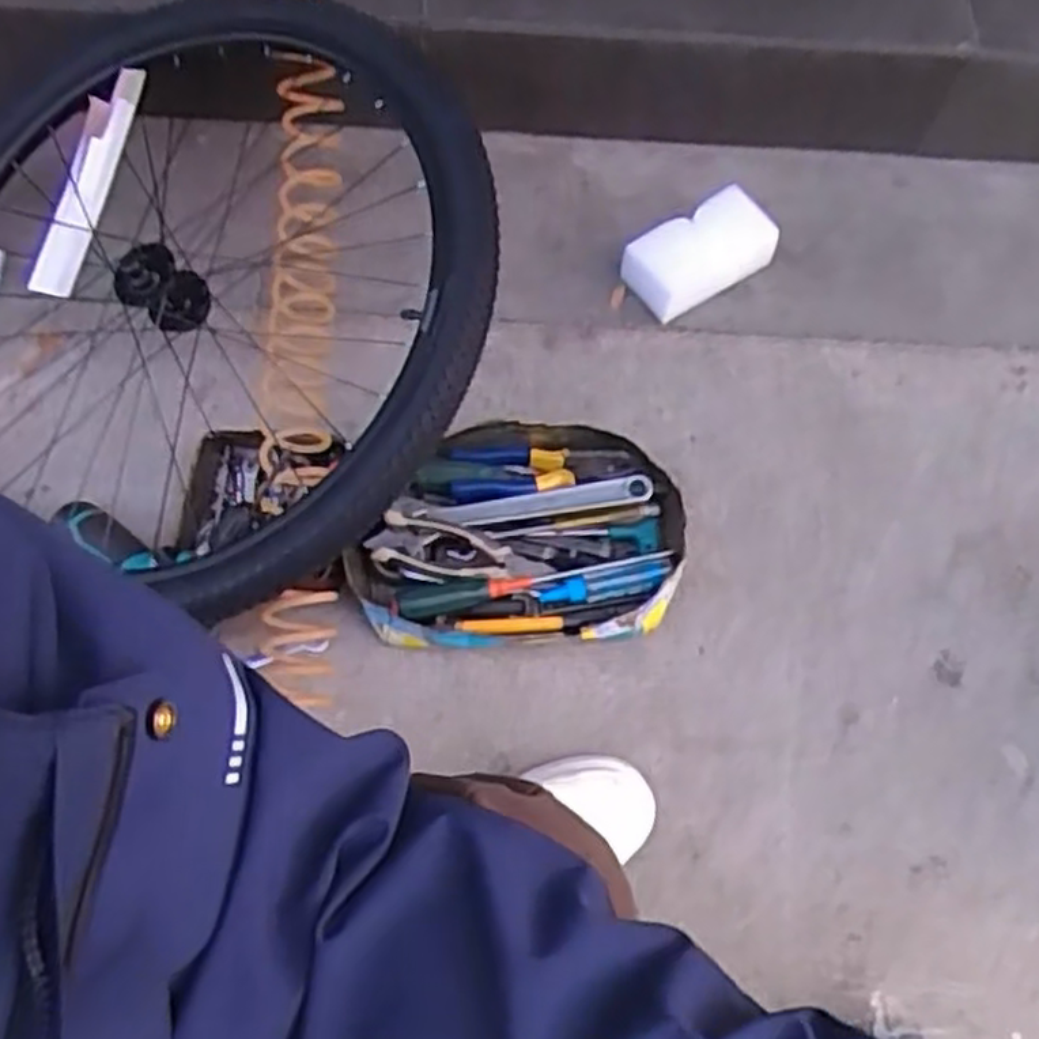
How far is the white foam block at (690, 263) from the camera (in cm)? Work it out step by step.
Edges: (632, 292), (767, 214)
Actual span ≈ 17.5 cm
Apparent span = √((767 − 632)² + (292 − 214)²) = 156 px
Focal length ≈ 970 px
Distance from the camera = focal length × actual span / apparent span = 970 × 17.5 / 156 = 108.8 cm
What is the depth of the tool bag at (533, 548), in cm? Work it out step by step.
Edges: (343, 554), (685, 554)
Actual span ≈ 34.4 cm
Apparent span = 685 − 343 = 342 px
Distance from the camera = focal length × actual span / apparent span = 970 × 34.4 / 342 = 97.6 cm
